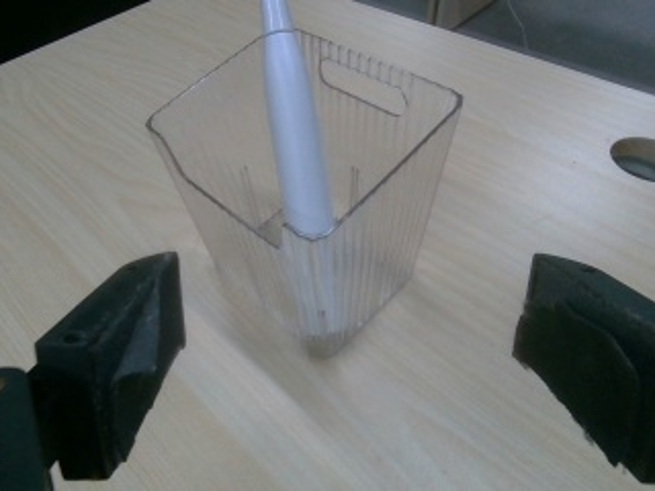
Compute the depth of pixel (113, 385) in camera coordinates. About 2.7 in
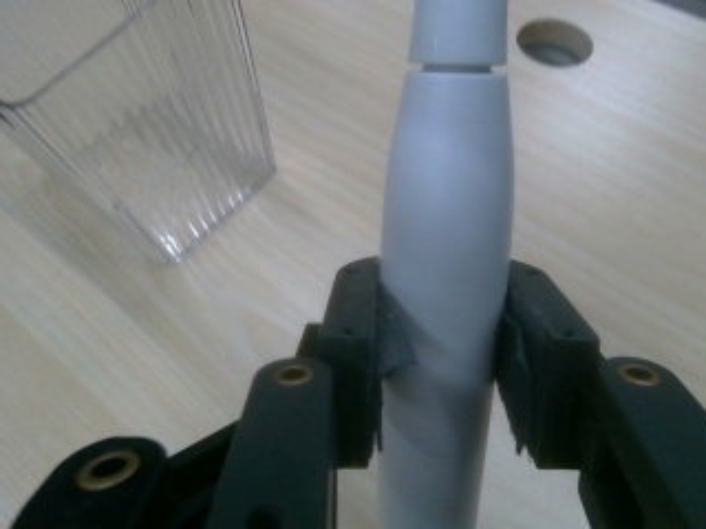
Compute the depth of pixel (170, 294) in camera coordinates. About 9.2 in
